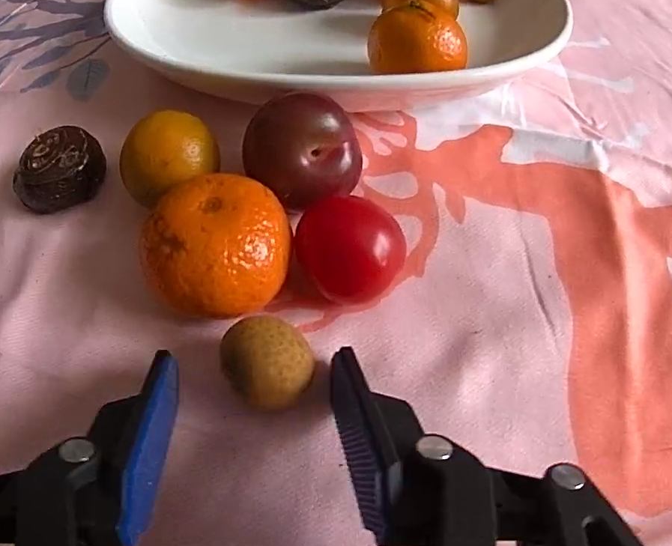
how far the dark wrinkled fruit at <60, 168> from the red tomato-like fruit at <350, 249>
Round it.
11cm.
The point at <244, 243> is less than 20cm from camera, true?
Yep.
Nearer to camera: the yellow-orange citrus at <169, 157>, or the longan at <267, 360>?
The longan.
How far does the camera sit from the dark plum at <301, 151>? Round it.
13cm.
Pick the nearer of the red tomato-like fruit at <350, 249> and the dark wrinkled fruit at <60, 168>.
The red tomato-like fruit.
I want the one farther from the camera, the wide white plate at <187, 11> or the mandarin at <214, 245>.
The wide white plate.
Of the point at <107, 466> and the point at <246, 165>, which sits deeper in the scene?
The point at <246, 165>.
